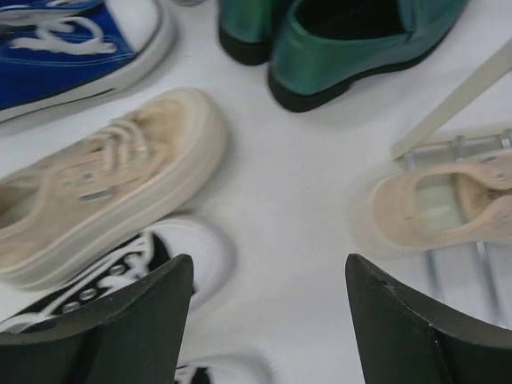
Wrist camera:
> If the aim is to nudge the sneaker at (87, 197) so it ends up further from the chrome bar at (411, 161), should the gripper contact the sneaker on its right or left side from the camera's perspective?
Right.
> If a tag for the gripper must sit beside it facing away from the sneaker, should it go on the gripper's right or left side?
Right.
> If you push the chrome bar sideways from its left side, as seen from the camera, does it move toward the gripper or away from the gripper?
Away from the gripper.
